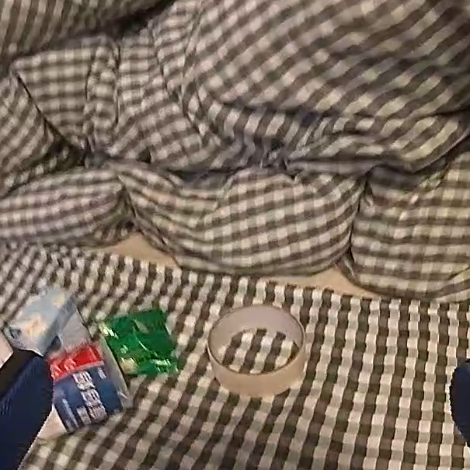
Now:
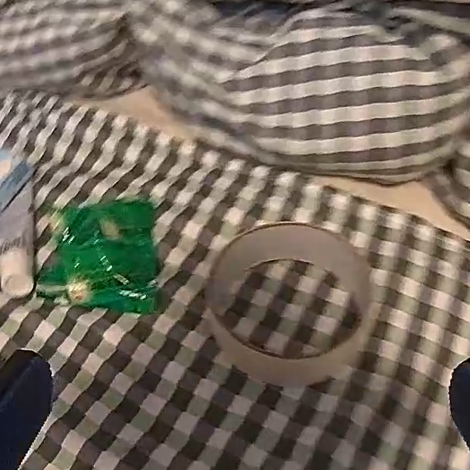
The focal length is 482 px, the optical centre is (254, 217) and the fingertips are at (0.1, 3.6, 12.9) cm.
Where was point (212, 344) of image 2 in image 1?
[216, 382]
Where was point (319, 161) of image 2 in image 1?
[263, 267]
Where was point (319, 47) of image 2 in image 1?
[251, 195]
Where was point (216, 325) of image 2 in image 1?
[216, 369]
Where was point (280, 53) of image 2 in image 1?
[227, 202]
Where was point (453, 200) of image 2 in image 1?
[354, 274]
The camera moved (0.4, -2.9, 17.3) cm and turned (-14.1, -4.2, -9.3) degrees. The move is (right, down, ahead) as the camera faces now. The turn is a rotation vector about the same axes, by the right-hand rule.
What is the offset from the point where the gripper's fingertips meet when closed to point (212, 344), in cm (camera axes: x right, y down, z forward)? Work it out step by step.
Match in image 1: (216, 382)
Lens distortion: too large to triangulate
Estimated depth ~ 23.8 cm
Right of the camera = (x - centre x) * depth / focal length = (212 - 254) * 23.8 / 482 = -2.1 cm
Down from the camera = (y - centre y) * depth / focal length = (344 - 217) * 23.8 / 482 = 6.3 cm
From the fingertips = (right, down, depth) - fingertips = (-2.1, 6.3, 23.8) - (0.1, 3.6, 12.9) = (-2.2, 2.7, 10.9) cm
Between the fingers? no
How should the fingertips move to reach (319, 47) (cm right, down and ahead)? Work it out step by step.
Match in image 1: (251, 195)
Lens distortion: too large to triangulate
Estimated depth ~ 28.4 cm
Right of the camera ~ 4.1 cm
Down from the camera ~ -10.6 cm
From the fingertips = (right, down, depth) - fingertips = (4.1, -10.6, 28.4) - (0.1, 3.6, 12.9) = (4.0, -14.2, 15.5) cm
Between the fingers? no
